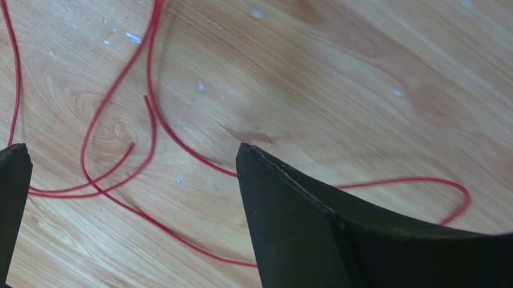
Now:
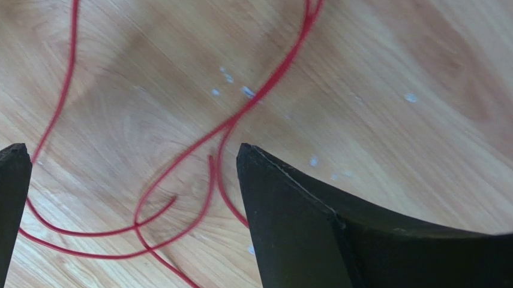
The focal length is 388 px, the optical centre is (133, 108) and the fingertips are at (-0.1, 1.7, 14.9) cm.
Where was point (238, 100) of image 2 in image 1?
[126, 46]
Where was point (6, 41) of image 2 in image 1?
out of view
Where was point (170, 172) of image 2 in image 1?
[96, 121]
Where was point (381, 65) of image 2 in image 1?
out of view
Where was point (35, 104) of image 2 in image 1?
out of view
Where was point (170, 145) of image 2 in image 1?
[86, 96]
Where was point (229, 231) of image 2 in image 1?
[157, 165]
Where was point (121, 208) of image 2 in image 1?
[67, 161]
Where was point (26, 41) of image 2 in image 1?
out of view
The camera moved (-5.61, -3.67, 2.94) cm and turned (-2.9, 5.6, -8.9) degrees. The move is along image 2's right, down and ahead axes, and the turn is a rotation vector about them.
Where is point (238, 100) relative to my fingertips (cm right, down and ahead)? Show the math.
Match in image 1: (126, 46)
Lens distortion: small
With the camera's turn undone = (126, 46) rotated by (2.9, -5.6, 8.9) degrees = (99, 22)
Shift in x = 99 − 238 = -139 px
Pixels from centre = 99 − 133 = -34 px
Depth = (focal length × move right − pixels from centre × move ahead) / shift = (388 × (-5.61) − (-34) × 2.94) / (-139) = (-2176.68 − (-99.96)) / (-139) = -2076.72 / (-139) = 14.9 cm
Right of the camera = (x − centre x) × depth / focal length = (238 − 133) × 14.9 / 388 = 4.0 cm
Down from the camera = (y − centre y) × depth / focal length = (100 − 108) × 14.9 / 388 = -0.3 cm
From the fingertips = (right, down, depth) − fingertips = (4.0, -0.3, 14.9) − (-0.1, 1.7, 14.9) = (4.1, -2.0, 0.0) cm
Between the fingers? no
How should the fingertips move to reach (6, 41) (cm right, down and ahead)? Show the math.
Match in image 1: out of view, so can't triangulate
Depth ≈ 15.7 cm
Right of the camera = (x − centre x) × depth / focal length = (6 − 133) × 15.7 / 388 = -5.1 cm
Down from the camera = (y − centre y) × depth / focal length = (41 − 108) × 15.7 / 388 = -2.7 cm
From the fingertips = (right, down, depth) − fingertips = (-5.1, -2.7, 15.7) − (-0.1, 1.7, 14.9) = (-5.0, -4.4, 0.8) cm
Between the fingers? no
